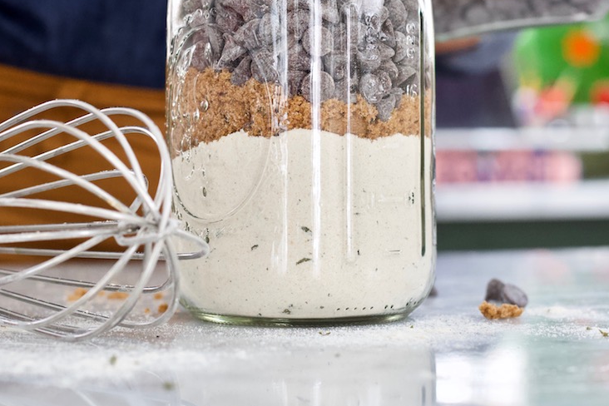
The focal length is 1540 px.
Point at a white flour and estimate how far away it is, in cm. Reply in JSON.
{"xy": [306, 225], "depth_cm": 55.8}
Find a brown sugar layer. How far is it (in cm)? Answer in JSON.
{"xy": [277, 111], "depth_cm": 55.9}
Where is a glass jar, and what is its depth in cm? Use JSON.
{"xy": [303, 91], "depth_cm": 55.9}
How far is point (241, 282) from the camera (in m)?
0.566
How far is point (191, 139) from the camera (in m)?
0.583
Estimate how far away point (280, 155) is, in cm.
56.0
